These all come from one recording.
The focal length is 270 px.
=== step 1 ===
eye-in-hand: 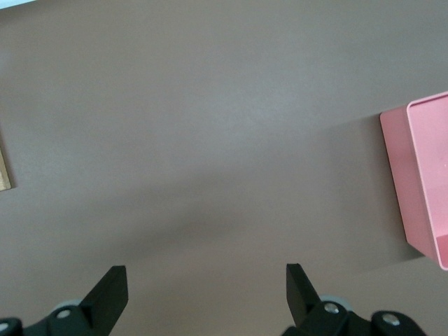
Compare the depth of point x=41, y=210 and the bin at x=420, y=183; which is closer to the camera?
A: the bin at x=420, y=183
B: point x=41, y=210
A
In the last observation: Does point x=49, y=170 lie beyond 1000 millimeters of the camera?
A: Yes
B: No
B
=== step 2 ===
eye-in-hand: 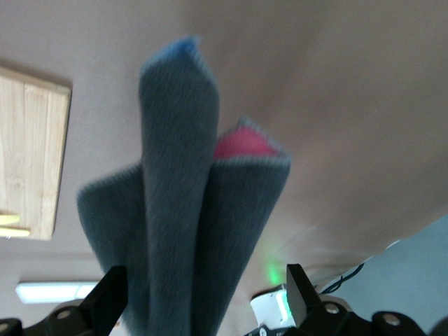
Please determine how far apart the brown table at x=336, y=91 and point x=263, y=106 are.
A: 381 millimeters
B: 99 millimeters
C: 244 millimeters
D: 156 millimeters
B
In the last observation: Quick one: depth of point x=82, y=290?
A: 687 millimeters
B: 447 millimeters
A
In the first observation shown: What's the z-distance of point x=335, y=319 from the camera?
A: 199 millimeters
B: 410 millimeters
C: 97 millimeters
C
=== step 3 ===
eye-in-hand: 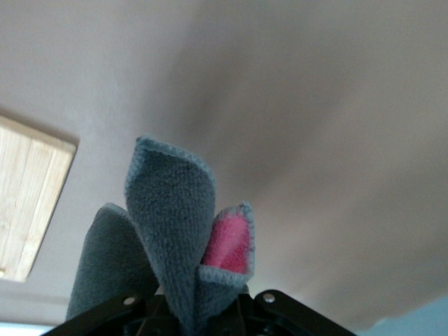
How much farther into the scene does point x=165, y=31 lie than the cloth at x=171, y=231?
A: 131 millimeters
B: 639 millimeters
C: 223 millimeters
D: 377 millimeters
A
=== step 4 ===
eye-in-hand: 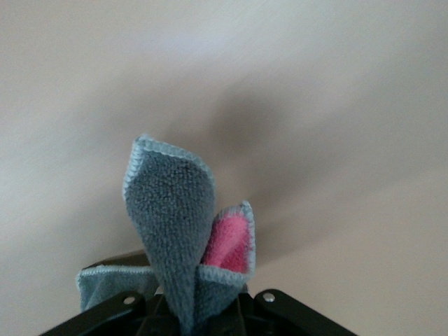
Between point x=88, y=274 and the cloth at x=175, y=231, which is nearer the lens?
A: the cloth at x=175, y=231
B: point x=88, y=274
A
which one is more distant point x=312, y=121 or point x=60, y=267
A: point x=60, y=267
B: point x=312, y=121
A
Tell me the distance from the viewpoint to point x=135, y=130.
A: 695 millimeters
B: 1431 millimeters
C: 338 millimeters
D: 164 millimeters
D
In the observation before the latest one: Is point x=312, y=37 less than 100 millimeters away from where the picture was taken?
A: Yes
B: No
B
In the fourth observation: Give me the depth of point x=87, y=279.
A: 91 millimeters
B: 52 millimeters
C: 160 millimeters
C
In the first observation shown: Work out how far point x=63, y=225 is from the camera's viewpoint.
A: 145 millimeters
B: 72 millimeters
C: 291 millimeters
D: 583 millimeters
D
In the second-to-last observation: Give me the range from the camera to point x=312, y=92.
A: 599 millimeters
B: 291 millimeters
B
